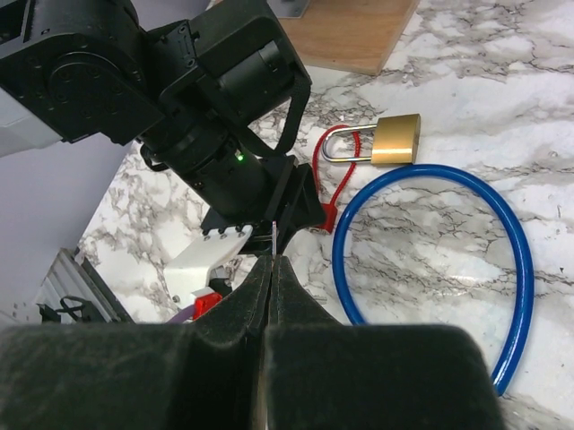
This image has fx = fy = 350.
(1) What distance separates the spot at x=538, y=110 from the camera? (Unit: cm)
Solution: About 31.9cm.
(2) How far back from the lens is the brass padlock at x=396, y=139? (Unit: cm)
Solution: About 37.2cm.
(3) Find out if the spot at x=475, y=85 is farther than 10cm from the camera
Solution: Yes.
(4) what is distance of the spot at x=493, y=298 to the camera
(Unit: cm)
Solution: About 29.3cm.
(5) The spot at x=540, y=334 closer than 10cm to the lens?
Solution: No.
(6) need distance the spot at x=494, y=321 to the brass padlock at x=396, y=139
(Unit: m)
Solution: About 0.197m.
